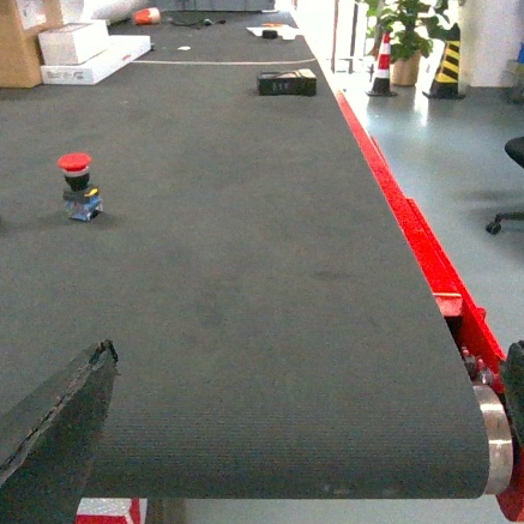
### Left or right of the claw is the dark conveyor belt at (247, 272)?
left

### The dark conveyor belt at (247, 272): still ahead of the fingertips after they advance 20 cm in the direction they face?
yes

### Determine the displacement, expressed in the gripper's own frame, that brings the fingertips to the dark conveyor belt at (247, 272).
left 3.1 cm, down 21.1 cm and forward 35.4 cm

